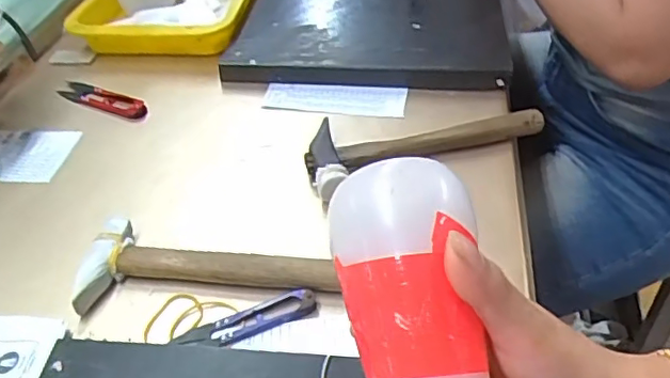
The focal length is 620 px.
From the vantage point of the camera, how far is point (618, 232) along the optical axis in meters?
0.648

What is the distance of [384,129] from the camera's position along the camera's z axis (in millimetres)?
597

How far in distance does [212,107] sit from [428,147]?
0.228 meters

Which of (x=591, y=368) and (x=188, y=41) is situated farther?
(x=188, y=41)

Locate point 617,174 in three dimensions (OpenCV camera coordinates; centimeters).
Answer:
(30.3, -1.5, 66.1)

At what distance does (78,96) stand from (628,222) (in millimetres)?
591

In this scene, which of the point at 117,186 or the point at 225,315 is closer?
the point at 225,315

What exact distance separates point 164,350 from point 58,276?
14.5cm

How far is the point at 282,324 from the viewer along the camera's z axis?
418 millimetres

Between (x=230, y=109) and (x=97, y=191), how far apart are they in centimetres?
15.5

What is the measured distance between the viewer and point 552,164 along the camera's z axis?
0.711 metres

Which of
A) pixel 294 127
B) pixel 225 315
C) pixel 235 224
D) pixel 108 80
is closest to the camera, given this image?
pixel 225 315

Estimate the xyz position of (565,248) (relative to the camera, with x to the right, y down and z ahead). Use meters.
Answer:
(0.245, 0.063, 0.652)

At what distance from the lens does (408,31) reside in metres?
0.663

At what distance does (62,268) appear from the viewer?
47.8 cm

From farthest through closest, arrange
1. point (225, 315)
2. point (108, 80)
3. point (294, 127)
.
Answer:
point (108, 80), point (294, 127), point (225, 315)

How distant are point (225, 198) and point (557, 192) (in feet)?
1.170

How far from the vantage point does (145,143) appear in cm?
58.2

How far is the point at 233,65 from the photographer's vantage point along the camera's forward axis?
2.083 feet

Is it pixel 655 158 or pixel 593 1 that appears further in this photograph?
pixel 655 158

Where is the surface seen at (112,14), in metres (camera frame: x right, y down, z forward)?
(-0.273, -0.214, 0.754)

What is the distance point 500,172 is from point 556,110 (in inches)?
9.31

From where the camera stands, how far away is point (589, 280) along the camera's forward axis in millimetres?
663
